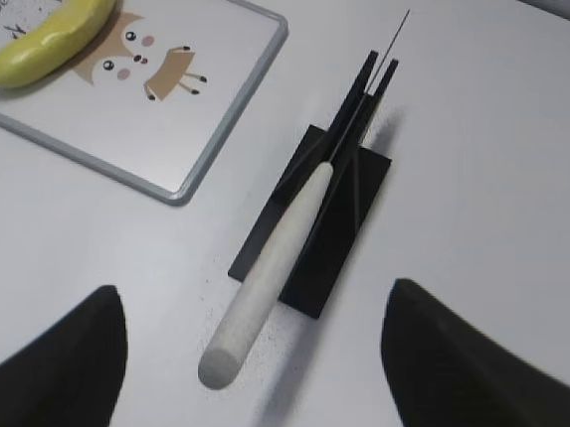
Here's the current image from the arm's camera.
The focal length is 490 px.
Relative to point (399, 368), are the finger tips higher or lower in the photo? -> Higher
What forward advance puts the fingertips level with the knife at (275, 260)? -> ~108 millimetres
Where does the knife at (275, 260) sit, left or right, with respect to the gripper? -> Right
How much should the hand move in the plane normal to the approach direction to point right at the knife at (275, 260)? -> Right by 10 millimetres, then down by 43 millimetres
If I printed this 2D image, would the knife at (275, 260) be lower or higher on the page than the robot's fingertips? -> Higher
